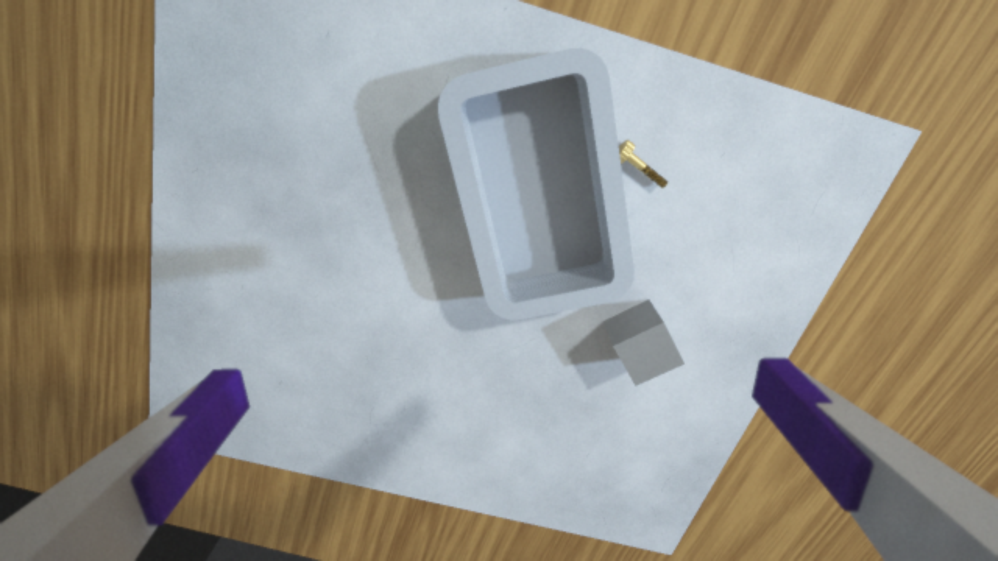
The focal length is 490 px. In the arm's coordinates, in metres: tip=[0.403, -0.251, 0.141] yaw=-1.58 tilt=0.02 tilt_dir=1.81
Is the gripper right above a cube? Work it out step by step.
Cube: at (643, 343)
Spot straight below the gripper: (503, 227)
Gap right in the image ≈ 0.060 m
Gap up in the image ≈ -0.046 m
Image right, in the arm's axes = (cos(yaw), sin(yaw)) = (cos(-1.58), sin(-1.58)) = (-0.009, -1.000)
Image up, in the arm's axes = (-sin(yaw), cos(yaw)) = (1.000, -0.009)
Move = gap right × image right + gap up × image up = 0.060 × (-0.009, -1.000) + (-0.046) × (1.000, -0.009) = (-0.047, -0.060) m
Target = tip + move = (0.403, -0.251) + (-0.047, -0.060) = (0.356, -0.311) m
Length of the move = √((-0.047)² + (-0.060)²) = 0.076 m
Lined up (within 0.02 m)? 0.076 ≥ 0.02, so no
